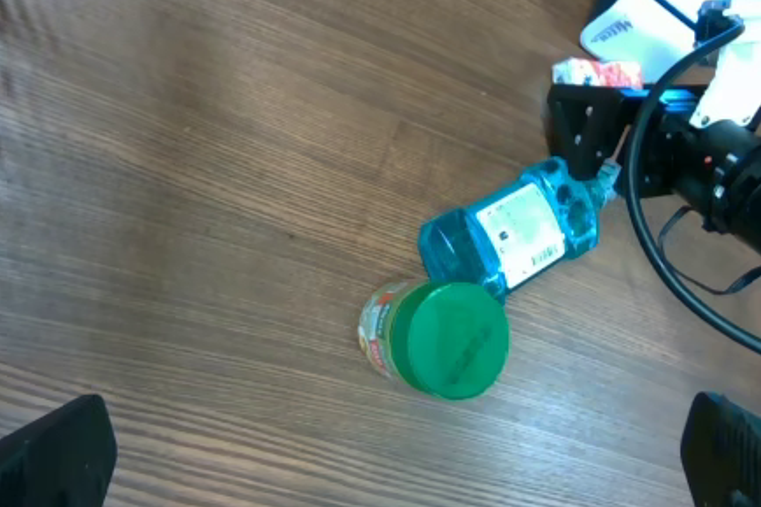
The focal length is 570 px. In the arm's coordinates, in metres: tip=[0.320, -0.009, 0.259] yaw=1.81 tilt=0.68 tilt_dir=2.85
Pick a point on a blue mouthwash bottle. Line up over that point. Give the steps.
Blue mouthwash bottle: pixel (495, 241)
Spot straight below the gripper: (226, 326)
Gap right in the image ≈ 0.171 m
Gap up in the image ≈ 0.058 m
Image right, in the arm's axes = (cos(yaw), sin(yaw)) = (cos(1.81), sin(1.81)) = (-0.237, 0.972)
Image up, in the arm's axes = (-sin(yaw), cos(yaw)) = (-0.972, -0.237)
Move = gap right · image right + gap up · image up = 0.171 · (-0.237, 0.972) + 0.058 · (-0.972, -0.237) = (-0.097, 0.152) m
New position = tip + move = (0.320, -0.009) + (-0.097, 0.152) = (0.223, 0.143) m
Length of the move = √((-0.097)² + 0.152²) = 0.180 m
Lined up to begin with (within 0.02 m)? 0.180 ≥ 0.02, so no
